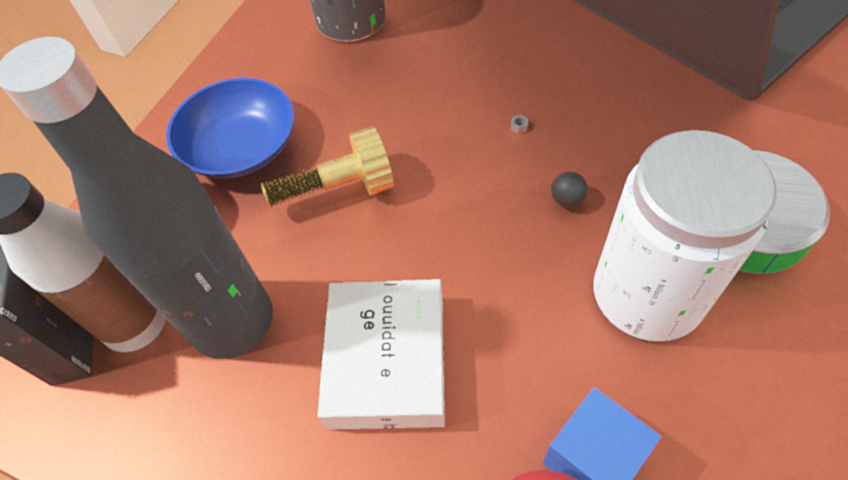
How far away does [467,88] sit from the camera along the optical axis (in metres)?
0.541

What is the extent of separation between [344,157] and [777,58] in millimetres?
363

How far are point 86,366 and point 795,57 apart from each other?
0.585 m

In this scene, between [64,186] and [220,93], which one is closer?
[220,93]

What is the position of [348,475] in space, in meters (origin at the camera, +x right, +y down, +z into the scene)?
(-0.045, 0.141, 0.379)

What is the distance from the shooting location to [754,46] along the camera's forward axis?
436 millimetres

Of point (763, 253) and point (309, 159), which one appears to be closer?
point (763, 253)

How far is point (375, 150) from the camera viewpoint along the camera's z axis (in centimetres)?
45.3

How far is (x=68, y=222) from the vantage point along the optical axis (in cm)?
34.5

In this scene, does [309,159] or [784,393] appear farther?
[309,159]

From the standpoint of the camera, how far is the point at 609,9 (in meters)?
0.555

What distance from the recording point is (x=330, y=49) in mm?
578

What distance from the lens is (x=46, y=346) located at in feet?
1.241

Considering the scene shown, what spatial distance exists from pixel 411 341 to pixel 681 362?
0.564 feet

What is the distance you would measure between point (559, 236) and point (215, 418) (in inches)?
10.36

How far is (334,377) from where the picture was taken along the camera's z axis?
1.254 feet

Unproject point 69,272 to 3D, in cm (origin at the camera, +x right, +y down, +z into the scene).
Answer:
(-19.5, 1.8, 34.8)
